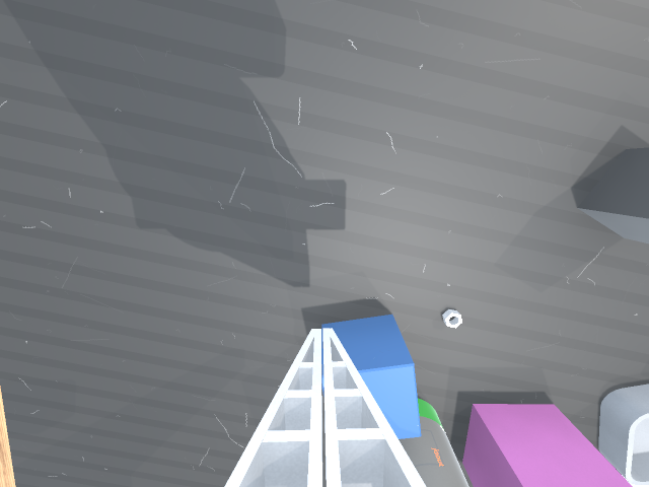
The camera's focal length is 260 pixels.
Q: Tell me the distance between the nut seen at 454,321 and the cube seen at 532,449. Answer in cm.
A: 8.5 cm
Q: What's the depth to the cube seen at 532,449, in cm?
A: 15.6 cm
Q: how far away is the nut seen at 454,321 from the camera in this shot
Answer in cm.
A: 16.8 cm
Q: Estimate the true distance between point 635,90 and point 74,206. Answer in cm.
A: 31.1 cm
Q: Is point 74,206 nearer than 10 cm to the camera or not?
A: no
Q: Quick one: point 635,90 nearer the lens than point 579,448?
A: yes
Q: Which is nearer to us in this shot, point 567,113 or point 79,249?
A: point 567,113
